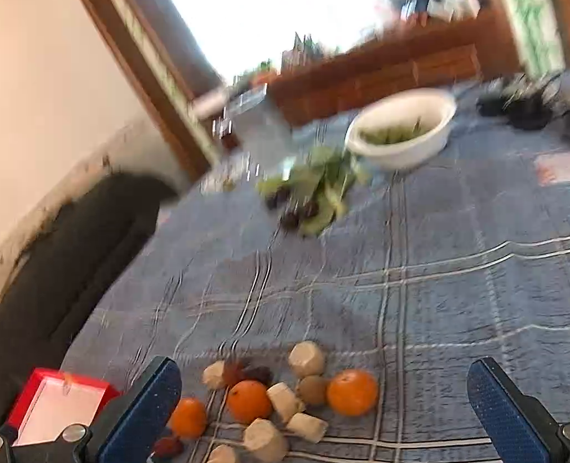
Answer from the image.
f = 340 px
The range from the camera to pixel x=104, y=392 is 12 inches.
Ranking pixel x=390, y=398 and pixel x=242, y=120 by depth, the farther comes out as pixel x=242, y=120.
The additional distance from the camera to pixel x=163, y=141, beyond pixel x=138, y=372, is 56 inches.
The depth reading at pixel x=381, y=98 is 41 inches.
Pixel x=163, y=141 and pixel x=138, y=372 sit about 64 inches from each other.
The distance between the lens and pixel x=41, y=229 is 46 inches.
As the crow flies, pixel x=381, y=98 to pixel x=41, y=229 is 55 inches.
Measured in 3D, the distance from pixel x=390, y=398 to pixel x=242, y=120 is 18 inches.
